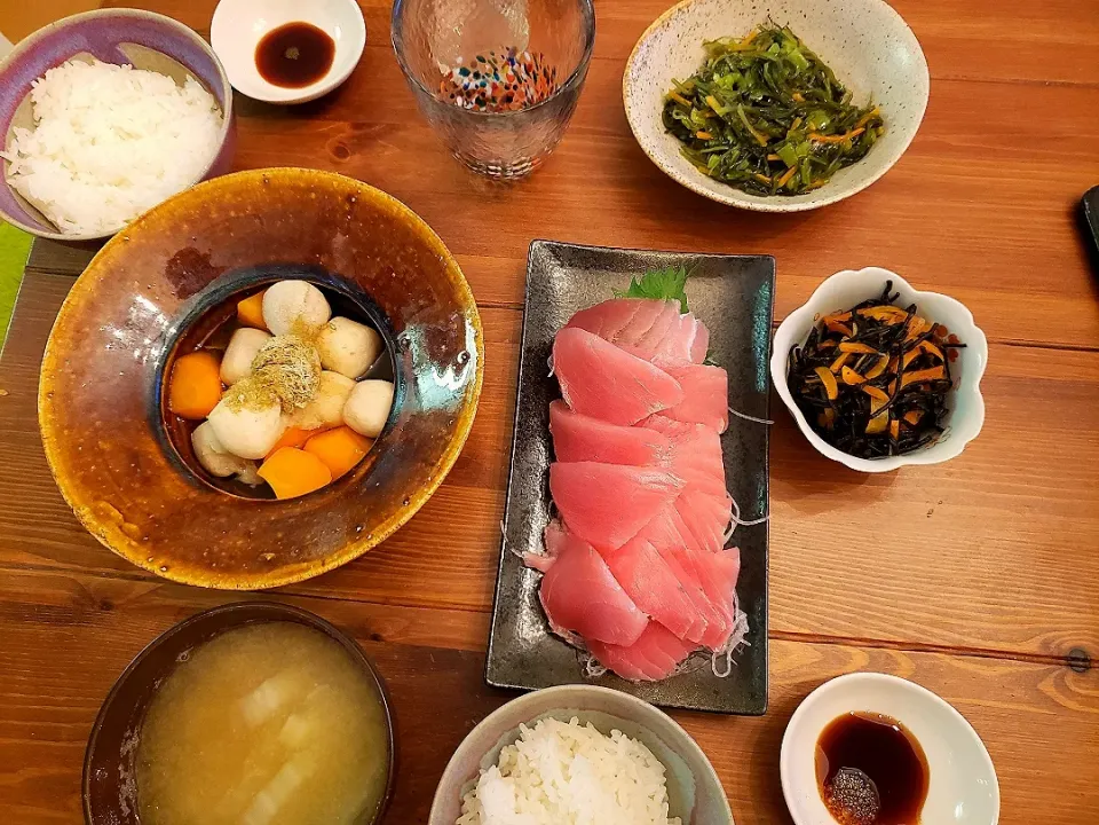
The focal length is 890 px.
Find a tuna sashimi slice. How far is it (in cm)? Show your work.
Position in the image: (647, 329)
Edge pixels: (576, 313), (709, 343)
Size in pixels = sqrt((709 - 576)^2 + (343 - 313)^2) = 136 px
Actual size ≈ 6.6 cm
Depth = focal length * actual size / size in pixels = 890 * 6.6 / 136 = 43.2 cm
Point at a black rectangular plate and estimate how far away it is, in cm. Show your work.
Position in the image: (743, 450)
Edge pixels: (613, 684), (657, 254)
Size in pixels = sqrt((657 - 613)^2 + (684 - 254)^2) = 432 px
Actual size ≈ 20.8 cm
Depth = focal length * actual size / size in pixels = 890 * 20.8 / 432 = 42.9 cm
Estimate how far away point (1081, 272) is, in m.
0.464
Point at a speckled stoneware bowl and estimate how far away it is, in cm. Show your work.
Position in the image: (197, 282)
Edge pixels: (66, 495), (448, 251)
Size in pixels = sqrt((448 - 66)^2 + (495 - 251)^2) = 453 px
Actual size ≈ 18.7 cm
Depth = focal length * actual size / size in pixels = 890 * 18.7 / 453 = 36.7 cm
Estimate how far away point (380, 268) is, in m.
0.382
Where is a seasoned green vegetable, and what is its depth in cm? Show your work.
Position in the image: (768, 115)
Edge pixels: (667, 94), (880, 135)
Size in pixels = sqrt((880 - 667)^2 + (135 - 94)^2) = 217 px
Actual size ≈ 11.6 cm
Depth = focal length * actual size / size in pixels = 890 * 11.6 / 217 = 47.6 cm
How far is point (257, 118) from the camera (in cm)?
50.2
